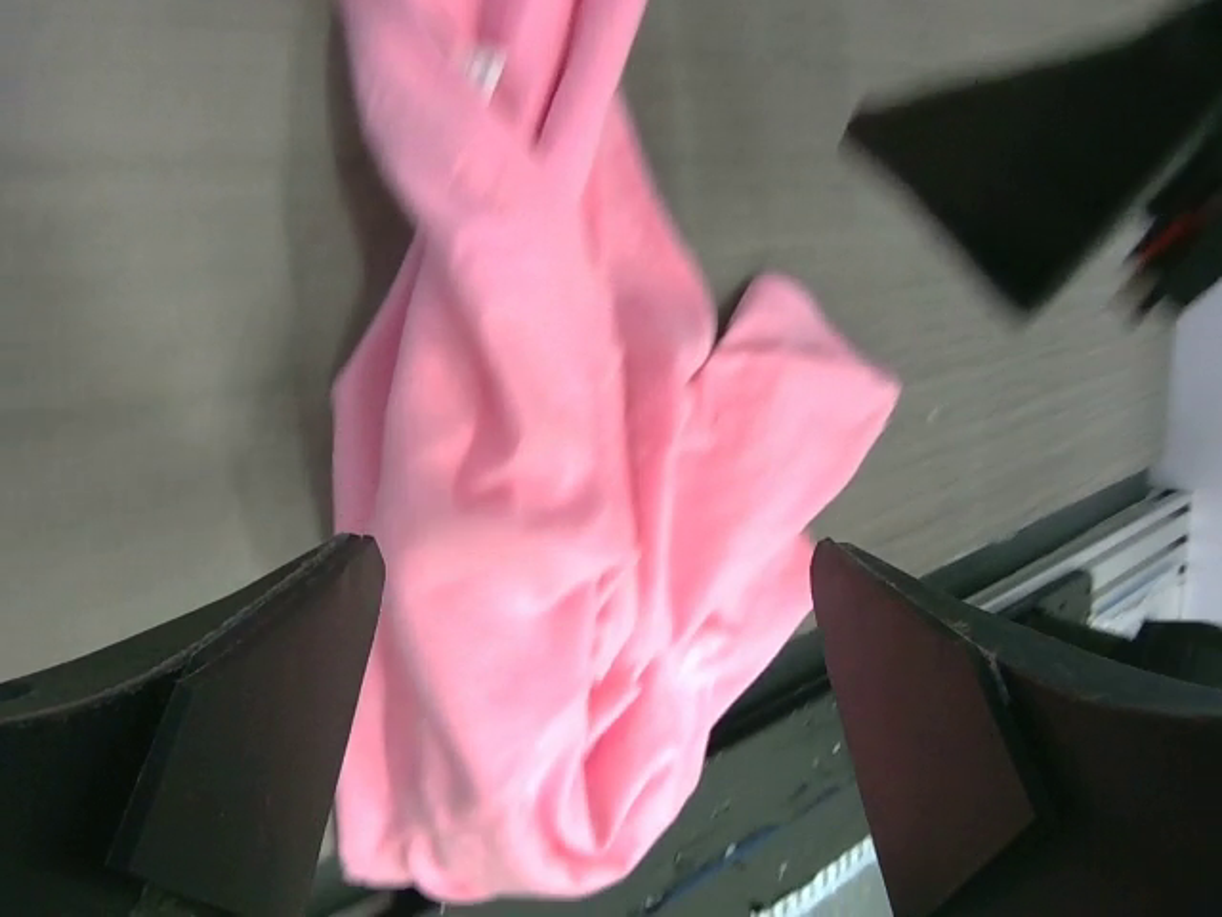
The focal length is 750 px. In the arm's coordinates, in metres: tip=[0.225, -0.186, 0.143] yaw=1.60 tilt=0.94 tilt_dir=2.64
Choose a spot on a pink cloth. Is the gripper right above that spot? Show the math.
Pink cloth: pixel (587, 478)
Where the gripper would land: (427, 499)
Gap right in the image ≈ 0.057 m
Gap up in the image ≈ 0.001 m
Image right, in the arm's axes = (cos(yaw), sin(yaw)) = (cos(1.60), sin(1.60)) = (-0.029, 1.000)
Image up, in the arm's axes = (-sin(yaw), cos(yaw)) = (-1.000, -0.029)
Move = gap right × image right + gap up × image up = 0.057 × (-0.029, 1.000) + 0.001 × (-1.000, -0.029) = (-0.003, 0.057) m
Goal = tip + move = (0.225, -0.186) + (-0.003, 0.057) = (0.222, -0.129) m
Distance to move = √((-0.003)² + 0.057²) = 0.057 m
Lined up (within 0.02 m)? 0.057 ≥ 0.02, so no
